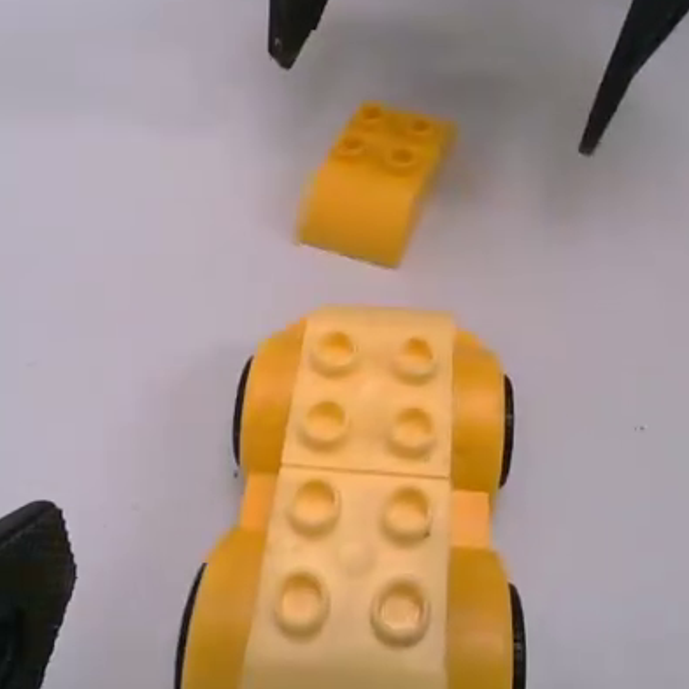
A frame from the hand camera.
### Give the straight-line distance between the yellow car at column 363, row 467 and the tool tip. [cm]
Around 3.3 cm.

